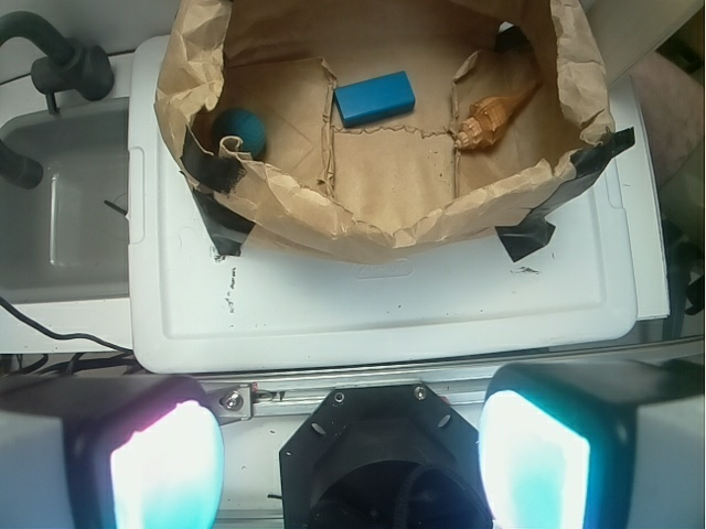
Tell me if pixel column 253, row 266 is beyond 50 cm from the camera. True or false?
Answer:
false
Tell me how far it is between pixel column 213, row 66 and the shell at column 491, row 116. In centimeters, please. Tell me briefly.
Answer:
Looks like 19.4 cm.
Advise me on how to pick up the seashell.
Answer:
Grip it gently around its wider body, as the thin, pointed end could snap.
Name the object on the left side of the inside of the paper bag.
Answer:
It is a dark teal ball.
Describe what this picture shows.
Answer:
An open brown paper bag holding a blue block, a dark teal ball and an orange-brown spiral seashell sits on a white plastic surface beside a grey sink, with gripper parts along the bottom edge.
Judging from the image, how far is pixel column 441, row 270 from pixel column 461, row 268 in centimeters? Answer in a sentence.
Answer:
My estimate is 1.6 cm.
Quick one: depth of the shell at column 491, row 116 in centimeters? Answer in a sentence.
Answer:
I'd say 26.1 cm.
